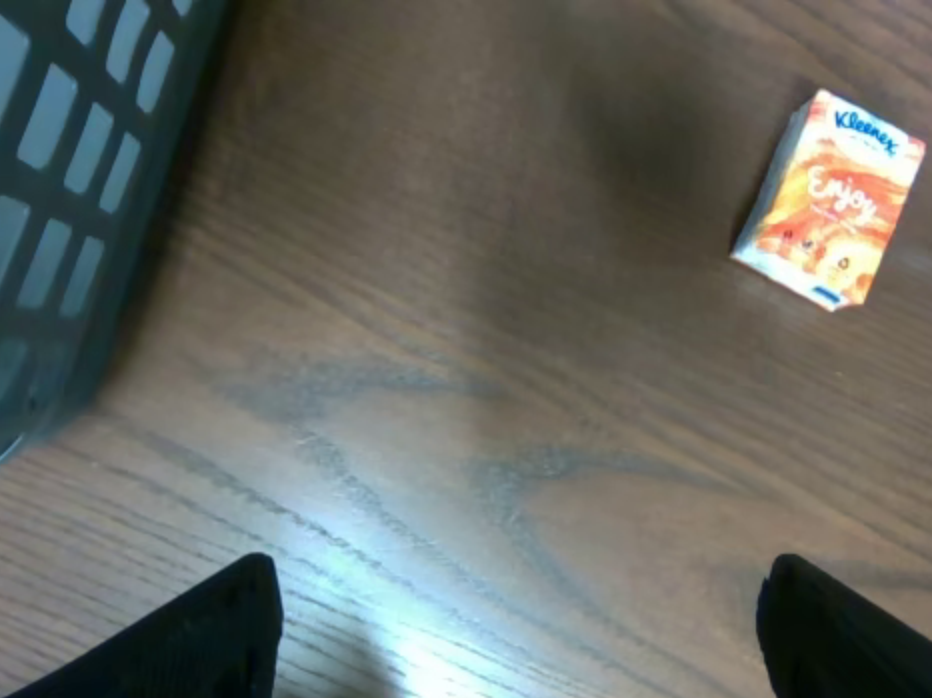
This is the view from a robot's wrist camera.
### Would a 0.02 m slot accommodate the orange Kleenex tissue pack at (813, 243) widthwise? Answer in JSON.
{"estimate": false}

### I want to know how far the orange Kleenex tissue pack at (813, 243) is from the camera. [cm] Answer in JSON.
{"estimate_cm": 25.0}

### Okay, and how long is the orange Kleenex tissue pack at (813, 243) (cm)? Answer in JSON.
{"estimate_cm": 7.4}

